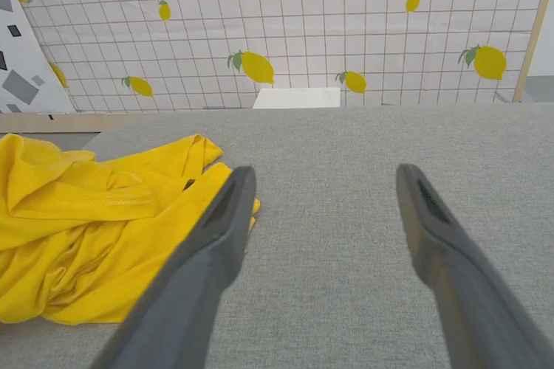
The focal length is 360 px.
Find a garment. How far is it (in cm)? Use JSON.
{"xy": [42, 237], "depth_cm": 21.7}
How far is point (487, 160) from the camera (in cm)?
33.1
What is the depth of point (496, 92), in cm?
94.0
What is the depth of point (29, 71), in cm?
98.7
